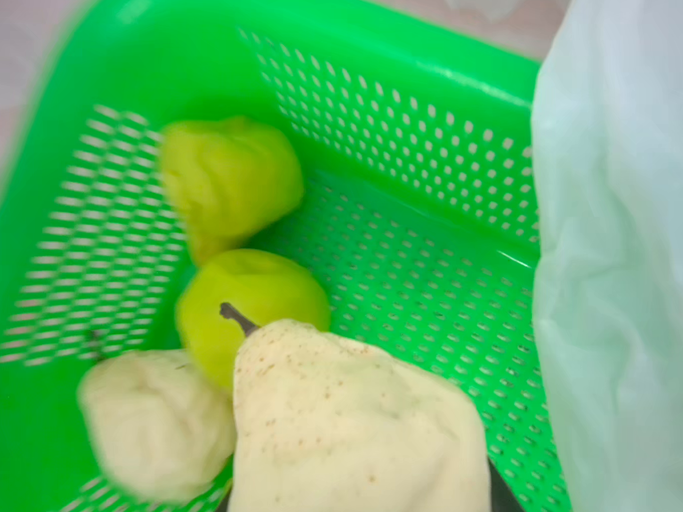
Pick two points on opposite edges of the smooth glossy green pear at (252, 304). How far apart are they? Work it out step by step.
True size ≈ 6.5 cm
Endpoints: (186, 348), (306, 269)
Apparent size = √((306 - 186)² + (348 - 269)²) = 144 px
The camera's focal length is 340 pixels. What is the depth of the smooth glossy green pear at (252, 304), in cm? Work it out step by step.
Depth = focal length · true size / apparent size = 340 · 6.5 / 144 = 15.3 cm
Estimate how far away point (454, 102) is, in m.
0.114
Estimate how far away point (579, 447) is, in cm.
9.9
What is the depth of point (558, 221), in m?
0.097
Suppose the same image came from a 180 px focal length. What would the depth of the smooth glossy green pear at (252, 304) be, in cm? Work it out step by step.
Depth = focal length · true size / apparent size = 180 · 6.5 / 144 = 8.1 cm
